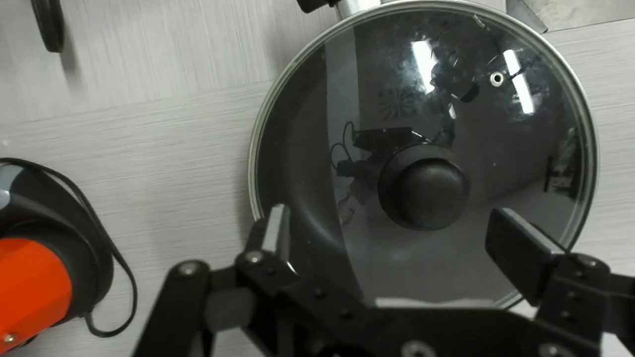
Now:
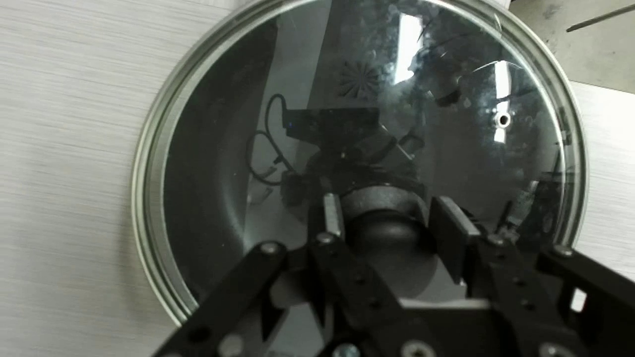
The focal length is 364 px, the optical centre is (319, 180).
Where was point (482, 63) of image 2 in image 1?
[489, 58]
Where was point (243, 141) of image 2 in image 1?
[321, 184]
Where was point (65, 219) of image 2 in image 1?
hidden
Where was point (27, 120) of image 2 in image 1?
[158, 212]
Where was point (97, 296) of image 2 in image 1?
hidden
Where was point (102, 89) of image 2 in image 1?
[201, 173]
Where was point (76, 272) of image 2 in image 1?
hidden
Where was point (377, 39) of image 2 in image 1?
[397, 76]
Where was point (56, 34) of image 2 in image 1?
[159, 144]
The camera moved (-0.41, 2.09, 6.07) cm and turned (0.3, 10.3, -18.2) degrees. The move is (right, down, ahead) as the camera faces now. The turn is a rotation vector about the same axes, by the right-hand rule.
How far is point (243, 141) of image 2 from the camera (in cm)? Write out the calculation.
Same point in image 1: (321, 184)
Lens distortion: small
With the camera's turn undone = (321, 184) rotated by (-0.3, -10.3, 18.2) degrees = (254, 176)
Shift in y = 176 - 141 = 35 px
Pixels from centre = 176 - 180 = -4 px
Depth = (focal length * move down - pixels from centre * move ahead) / shift = (364 * 2.09 - (-4) * 6.07) / 35 = (760.76 - (-24.28)) / 35 = 785.04 / 35 = 22.4 cm
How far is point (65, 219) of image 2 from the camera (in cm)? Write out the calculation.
Same point in image 1: hidden, so can't triangulate
Estimated depth ~ 33.6 cm
